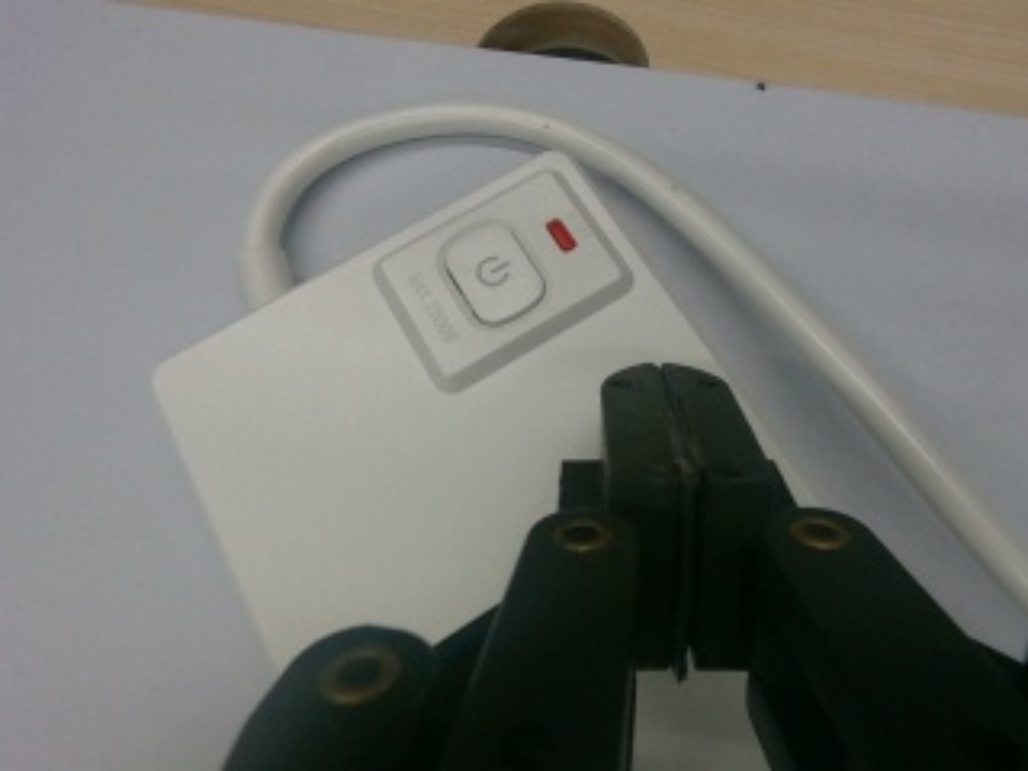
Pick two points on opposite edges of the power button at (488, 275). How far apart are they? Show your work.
Physical size ≈ 1.3 cm
Edges: (460, 293), (526, 252)
Apparent size = √((526 − 460)² + (293 − 252)²) = 78 px
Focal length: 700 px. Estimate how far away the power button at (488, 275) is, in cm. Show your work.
Depth = focal length × physical size / apparent size = 700 × 1.3 / 78 = 11.7 cm
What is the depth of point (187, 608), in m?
0.131
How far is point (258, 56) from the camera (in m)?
0.170
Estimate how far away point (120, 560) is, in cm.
13.4
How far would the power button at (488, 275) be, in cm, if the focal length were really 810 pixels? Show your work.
Depth = focal length × physical size / apparent size = 810 × 1.3 / 78 = 13.5 cm
